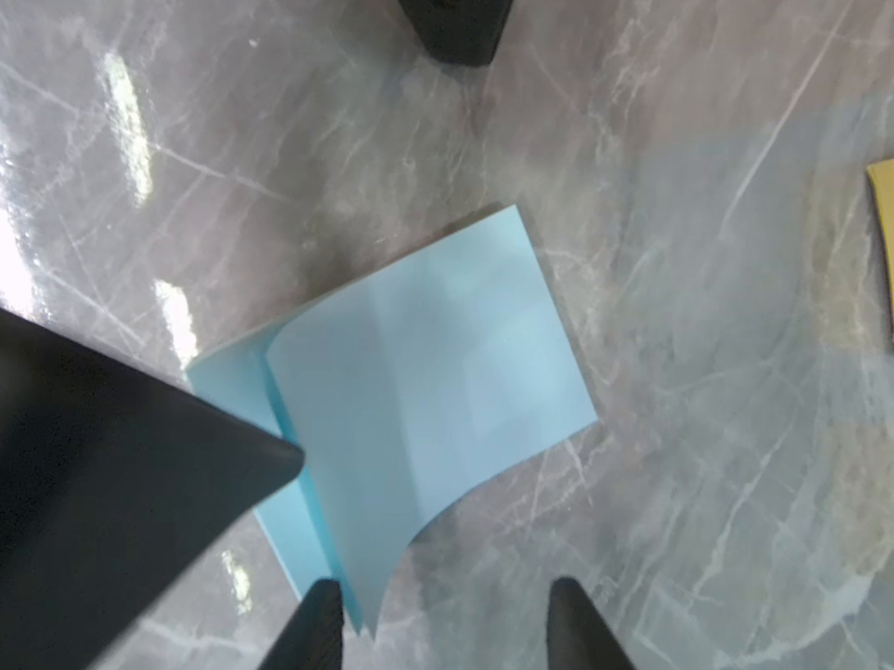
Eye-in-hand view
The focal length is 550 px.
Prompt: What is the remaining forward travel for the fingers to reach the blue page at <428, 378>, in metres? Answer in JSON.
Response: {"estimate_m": 0.040}

